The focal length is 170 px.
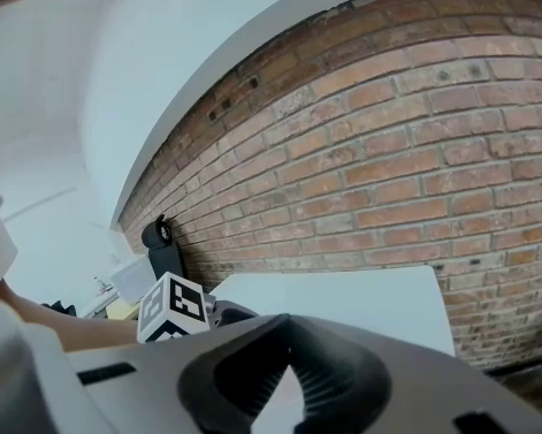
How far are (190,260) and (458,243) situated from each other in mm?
1208

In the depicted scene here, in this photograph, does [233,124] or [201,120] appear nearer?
[233,124]

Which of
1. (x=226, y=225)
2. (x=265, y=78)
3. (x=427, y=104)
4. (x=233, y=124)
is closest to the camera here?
(x=427, y=104)

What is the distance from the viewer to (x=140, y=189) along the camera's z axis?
42.47 inches

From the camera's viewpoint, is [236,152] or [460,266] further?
[236,152]

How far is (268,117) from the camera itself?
1.493 ft

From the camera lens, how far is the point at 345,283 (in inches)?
16.94

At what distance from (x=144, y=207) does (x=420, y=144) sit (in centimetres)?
149.7

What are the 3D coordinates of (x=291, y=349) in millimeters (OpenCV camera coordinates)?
(10, 82, 91)

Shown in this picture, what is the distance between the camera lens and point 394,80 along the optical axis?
0.870 ft

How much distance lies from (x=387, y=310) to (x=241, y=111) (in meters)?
0.650

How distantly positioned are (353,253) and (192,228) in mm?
750

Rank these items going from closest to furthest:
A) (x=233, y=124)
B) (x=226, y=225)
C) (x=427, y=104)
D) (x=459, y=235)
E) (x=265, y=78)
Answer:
1. (x=427, y=104)
2. (x=459, y=235)
3. (x=265, y=78)
4. (x=233, y=124)
5. (x=226, y=225)

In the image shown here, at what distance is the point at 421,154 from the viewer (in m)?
0.284

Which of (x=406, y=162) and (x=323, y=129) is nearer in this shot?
(x=406, y=162)

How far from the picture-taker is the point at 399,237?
362 mm

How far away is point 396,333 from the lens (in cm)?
22.6

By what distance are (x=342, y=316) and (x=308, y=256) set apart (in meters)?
0.227

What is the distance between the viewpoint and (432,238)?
0.315 meters

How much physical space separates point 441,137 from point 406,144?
79 mm

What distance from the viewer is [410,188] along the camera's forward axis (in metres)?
0.319

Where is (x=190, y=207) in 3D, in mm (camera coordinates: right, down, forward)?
(-379, -46, 805)

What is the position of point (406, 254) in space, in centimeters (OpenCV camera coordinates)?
(35.1, 9.5, 36.1)
